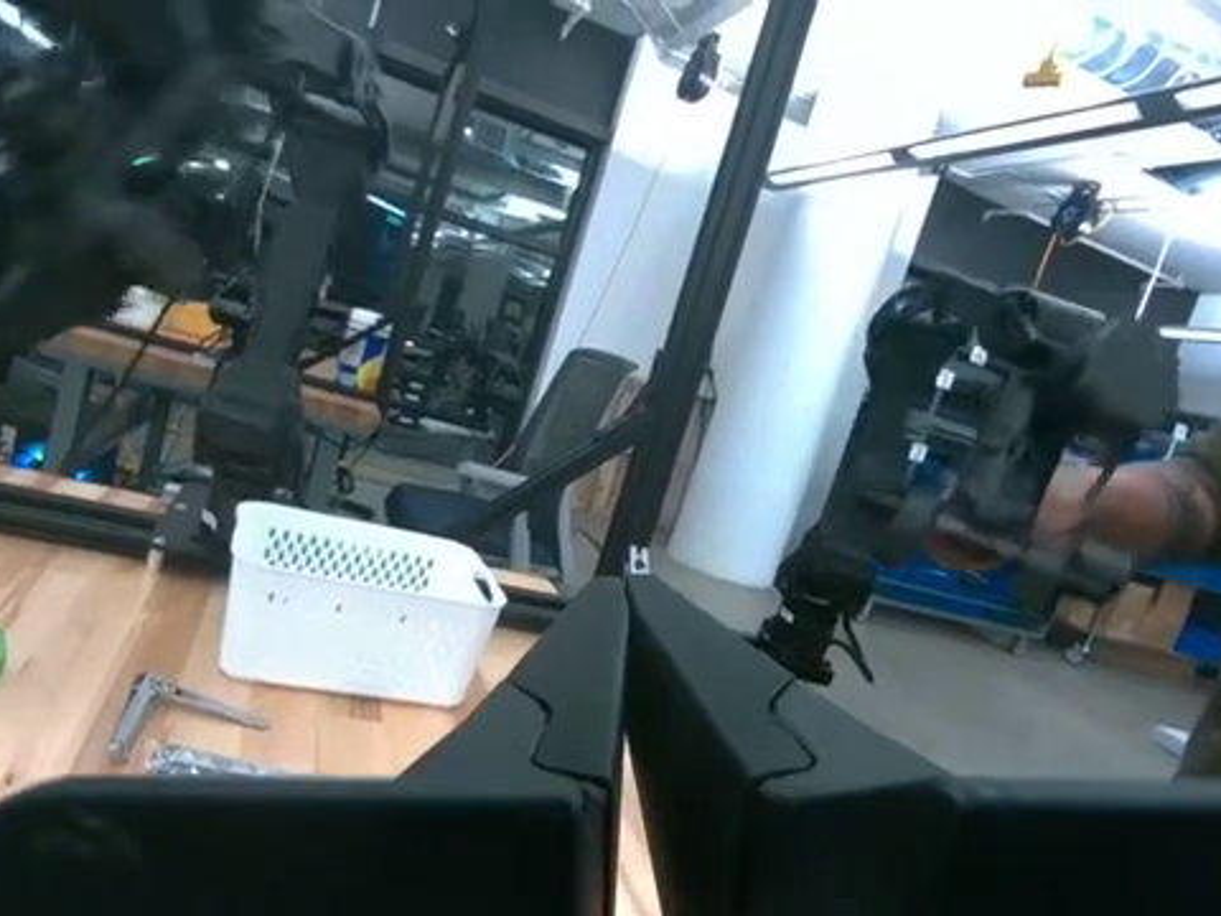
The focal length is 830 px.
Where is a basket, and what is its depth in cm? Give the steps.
Position in the image: (365, 601)
Edge pixels: (230, 587), (491, 628)
Apparent span = sqrt((491 - 230)^2 + (628 - 587)^2) = 264 px
True span ≈ 17.9 cm
Depth = focal length * true span / apparent span = 830 * 17.9 / 264 = 56.3 cm
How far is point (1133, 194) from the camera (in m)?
4.151
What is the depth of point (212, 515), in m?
0.733
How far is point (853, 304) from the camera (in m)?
4.135
